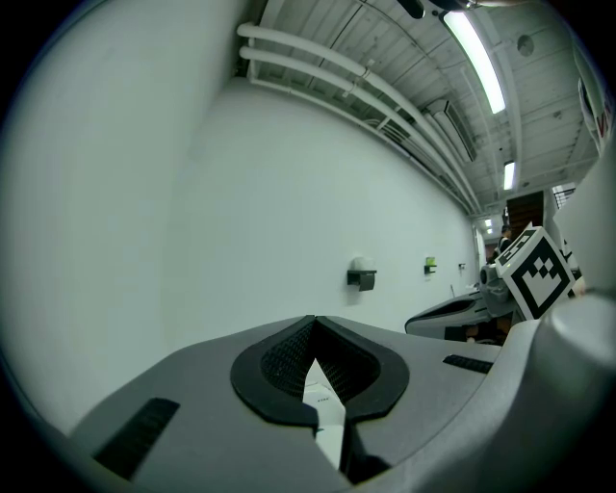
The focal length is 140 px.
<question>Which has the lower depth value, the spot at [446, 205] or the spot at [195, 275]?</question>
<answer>spot at [195, 275]</answer>
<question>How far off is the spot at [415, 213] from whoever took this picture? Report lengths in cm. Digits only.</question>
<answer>141.2</answer>
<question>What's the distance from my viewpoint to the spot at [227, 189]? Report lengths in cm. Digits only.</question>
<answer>67.2</answer>
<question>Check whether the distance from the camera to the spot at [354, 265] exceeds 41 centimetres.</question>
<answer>Yep.</answer>
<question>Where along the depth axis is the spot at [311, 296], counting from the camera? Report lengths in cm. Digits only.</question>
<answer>80.5</answer>
